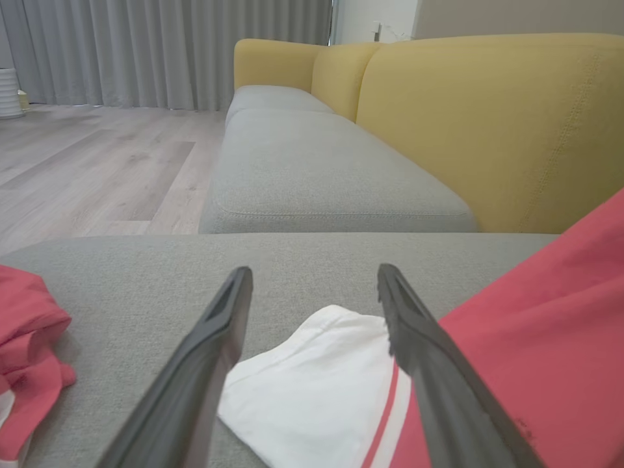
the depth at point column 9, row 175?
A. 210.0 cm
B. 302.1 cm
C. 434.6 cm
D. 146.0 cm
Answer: D
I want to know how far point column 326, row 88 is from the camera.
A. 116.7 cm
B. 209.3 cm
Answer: B
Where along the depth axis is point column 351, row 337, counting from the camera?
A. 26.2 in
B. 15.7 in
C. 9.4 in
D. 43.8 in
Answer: C
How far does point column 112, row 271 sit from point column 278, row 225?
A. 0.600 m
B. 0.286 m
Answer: B
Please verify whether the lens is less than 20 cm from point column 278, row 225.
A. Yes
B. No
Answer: B
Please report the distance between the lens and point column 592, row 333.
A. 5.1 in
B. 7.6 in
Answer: B
